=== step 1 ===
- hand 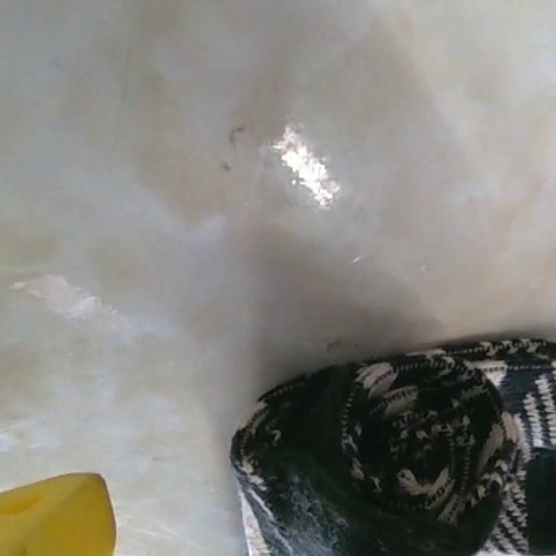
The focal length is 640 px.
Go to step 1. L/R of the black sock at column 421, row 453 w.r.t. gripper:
Right.
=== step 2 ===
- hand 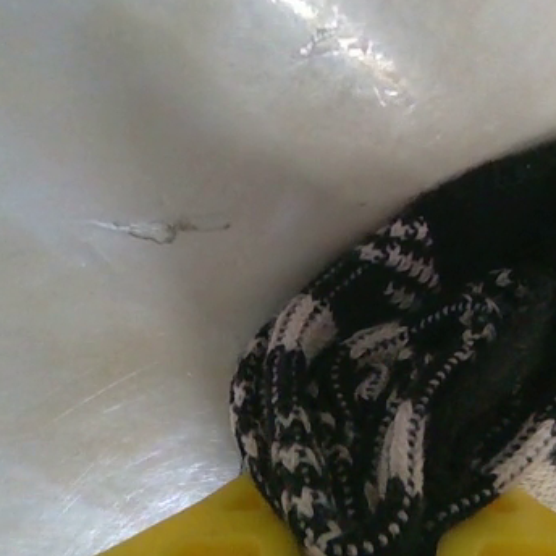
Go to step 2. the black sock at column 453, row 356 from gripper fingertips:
1 in.
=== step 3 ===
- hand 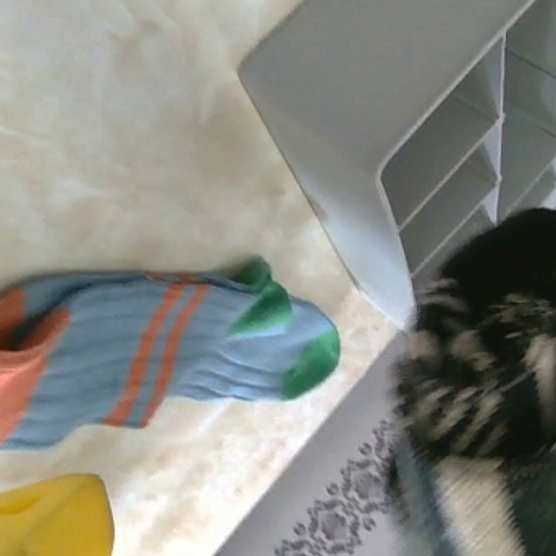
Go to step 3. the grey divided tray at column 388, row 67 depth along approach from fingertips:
7 in.
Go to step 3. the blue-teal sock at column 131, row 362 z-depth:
12 in.
